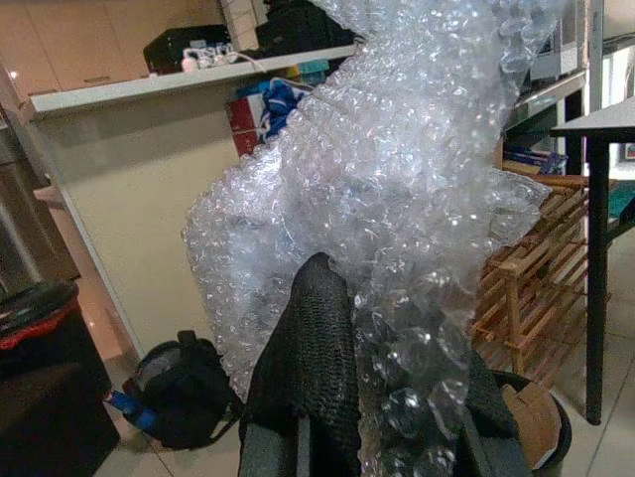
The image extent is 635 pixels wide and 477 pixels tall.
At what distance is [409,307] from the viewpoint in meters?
0.070

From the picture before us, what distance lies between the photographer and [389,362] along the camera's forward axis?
0.229ft

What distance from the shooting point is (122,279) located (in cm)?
114.1

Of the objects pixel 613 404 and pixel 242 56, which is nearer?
pixel 613 404

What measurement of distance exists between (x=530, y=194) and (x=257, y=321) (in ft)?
0.268

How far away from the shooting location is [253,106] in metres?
1.214

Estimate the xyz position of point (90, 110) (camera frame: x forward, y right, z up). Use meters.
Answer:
(1.048, -0.605, 0.328)

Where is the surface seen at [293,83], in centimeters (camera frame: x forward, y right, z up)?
(118.3, -8.4, 44.7)

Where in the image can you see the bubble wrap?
(397, 209)

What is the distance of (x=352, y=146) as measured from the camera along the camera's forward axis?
0.313ft

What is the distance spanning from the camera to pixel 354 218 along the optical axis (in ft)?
0.286

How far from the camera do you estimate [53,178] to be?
40.28 inches

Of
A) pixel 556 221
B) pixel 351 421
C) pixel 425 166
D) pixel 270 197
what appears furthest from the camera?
pixel 556 221

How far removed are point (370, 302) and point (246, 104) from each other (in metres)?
1.246

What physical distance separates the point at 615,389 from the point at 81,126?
1.474 m

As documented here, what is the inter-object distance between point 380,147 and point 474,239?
0.031m

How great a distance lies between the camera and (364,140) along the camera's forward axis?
94mm

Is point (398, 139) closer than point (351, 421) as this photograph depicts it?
No
